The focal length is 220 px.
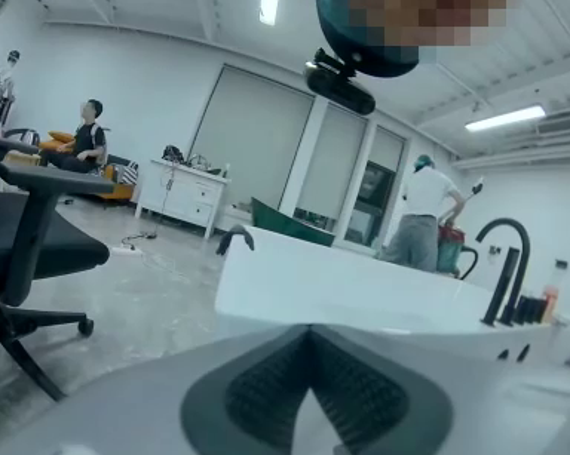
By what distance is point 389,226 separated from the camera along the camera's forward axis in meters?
3.38

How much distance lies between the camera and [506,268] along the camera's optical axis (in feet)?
1.16

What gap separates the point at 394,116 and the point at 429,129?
0.74 m

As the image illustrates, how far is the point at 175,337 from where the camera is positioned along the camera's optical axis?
0.86m

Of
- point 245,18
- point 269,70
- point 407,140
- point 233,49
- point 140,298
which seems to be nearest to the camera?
point 140,298

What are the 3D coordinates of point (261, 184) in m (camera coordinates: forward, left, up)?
(3.167, 0.334, 0.617)

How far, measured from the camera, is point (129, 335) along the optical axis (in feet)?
2.49

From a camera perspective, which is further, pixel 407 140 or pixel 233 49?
pixel 407 140

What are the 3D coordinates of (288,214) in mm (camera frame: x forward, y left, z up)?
(3197, -53, 191)

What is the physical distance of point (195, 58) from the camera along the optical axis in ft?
8.76

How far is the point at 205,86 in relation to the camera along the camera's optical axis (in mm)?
2772

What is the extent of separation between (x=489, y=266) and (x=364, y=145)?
2.75m

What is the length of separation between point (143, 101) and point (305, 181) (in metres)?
2.65

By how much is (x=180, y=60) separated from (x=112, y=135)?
57.75 inches

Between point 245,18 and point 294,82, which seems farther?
point 294,82

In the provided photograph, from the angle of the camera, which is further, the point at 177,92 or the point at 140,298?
the point at 177,92

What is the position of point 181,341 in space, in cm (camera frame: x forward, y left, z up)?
(84.9, 43.2, -47.7)

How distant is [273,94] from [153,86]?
176.5 centimetres

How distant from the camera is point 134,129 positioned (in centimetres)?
270.5

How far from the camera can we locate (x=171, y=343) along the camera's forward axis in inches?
32.17

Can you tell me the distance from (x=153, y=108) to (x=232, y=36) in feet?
4.91

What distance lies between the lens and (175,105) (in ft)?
9.03

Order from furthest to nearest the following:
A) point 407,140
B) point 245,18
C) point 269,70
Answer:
1. point 407,140
2. point 269,70
3. point 245,18
